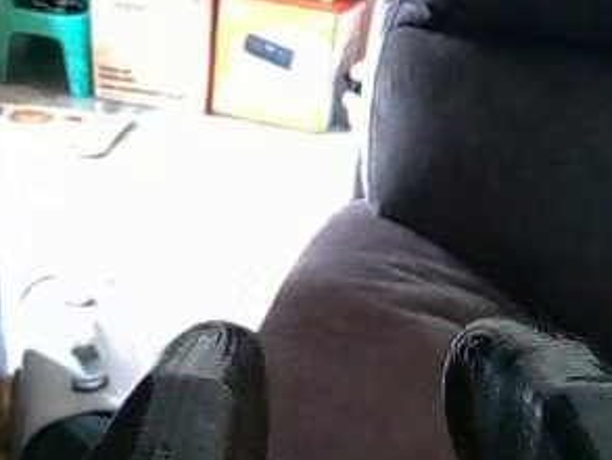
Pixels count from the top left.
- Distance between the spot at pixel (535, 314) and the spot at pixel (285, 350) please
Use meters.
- 0.26 meters
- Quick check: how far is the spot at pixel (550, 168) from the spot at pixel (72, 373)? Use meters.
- 0.65 meters
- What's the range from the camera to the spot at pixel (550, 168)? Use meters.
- 0.73 meters
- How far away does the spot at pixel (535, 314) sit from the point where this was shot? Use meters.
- 0.73 meters
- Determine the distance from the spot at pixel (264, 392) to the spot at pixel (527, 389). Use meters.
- 0.03 meters
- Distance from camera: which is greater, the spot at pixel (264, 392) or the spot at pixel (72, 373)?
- the spot at pixel (72, 373)
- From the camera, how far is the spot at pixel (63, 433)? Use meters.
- 0.99 meters
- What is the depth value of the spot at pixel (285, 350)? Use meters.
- 0.58 meters
